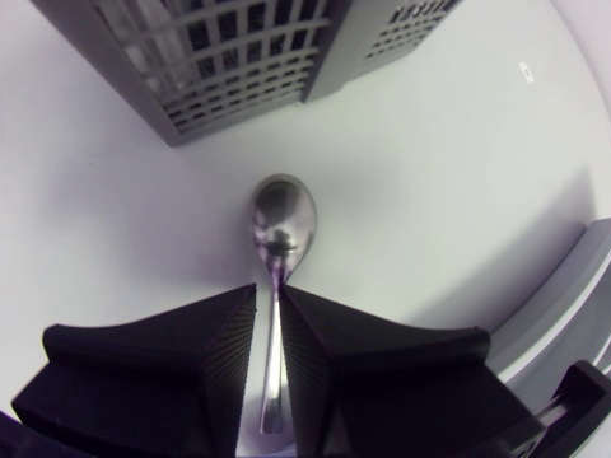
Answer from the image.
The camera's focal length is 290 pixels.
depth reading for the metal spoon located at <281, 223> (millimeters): 108
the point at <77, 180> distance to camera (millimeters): 105
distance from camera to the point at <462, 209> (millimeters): 142
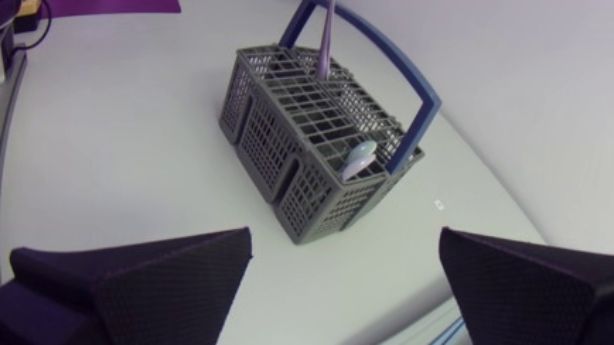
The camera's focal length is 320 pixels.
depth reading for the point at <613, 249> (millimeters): 434
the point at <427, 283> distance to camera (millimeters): 389
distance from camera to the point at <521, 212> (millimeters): 600
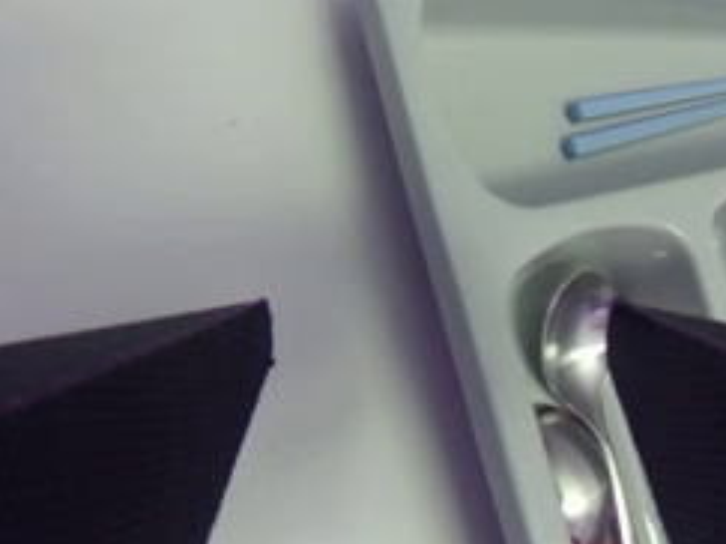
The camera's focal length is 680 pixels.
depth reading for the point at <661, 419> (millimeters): 87
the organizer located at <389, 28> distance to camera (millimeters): 163
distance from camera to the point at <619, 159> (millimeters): 214
